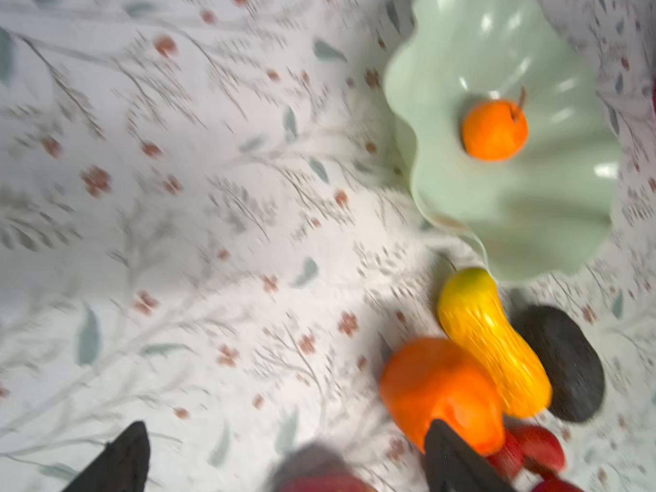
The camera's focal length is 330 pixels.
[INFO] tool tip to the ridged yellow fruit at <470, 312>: 8.0 inches
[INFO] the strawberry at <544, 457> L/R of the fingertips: right
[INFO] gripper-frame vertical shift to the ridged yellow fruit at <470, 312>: down by 2.3 inches
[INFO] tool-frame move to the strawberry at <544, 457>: right by 8.0 inches, then down by 6.2 inches, then forward by 3.7 inches
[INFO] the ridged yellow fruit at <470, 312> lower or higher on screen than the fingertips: higher
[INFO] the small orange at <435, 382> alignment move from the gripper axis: right by 3.7 inches, then down by 2.7 inches
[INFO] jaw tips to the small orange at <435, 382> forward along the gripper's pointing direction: 3.3 inches
